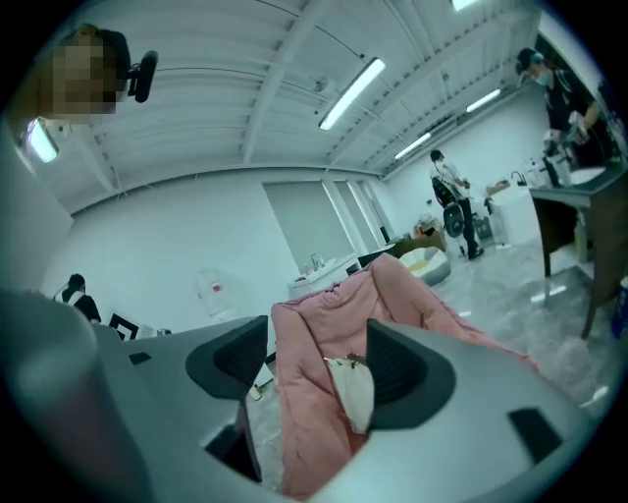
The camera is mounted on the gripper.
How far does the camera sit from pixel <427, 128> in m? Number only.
2.68
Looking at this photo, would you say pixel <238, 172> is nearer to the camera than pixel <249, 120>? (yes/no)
No
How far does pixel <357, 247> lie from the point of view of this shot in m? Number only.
3.17
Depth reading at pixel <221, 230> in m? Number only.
1.70
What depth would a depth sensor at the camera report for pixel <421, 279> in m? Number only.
1.63
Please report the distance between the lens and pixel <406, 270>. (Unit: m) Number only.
0.56
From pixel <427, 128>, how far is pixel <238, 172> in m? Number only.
4.64
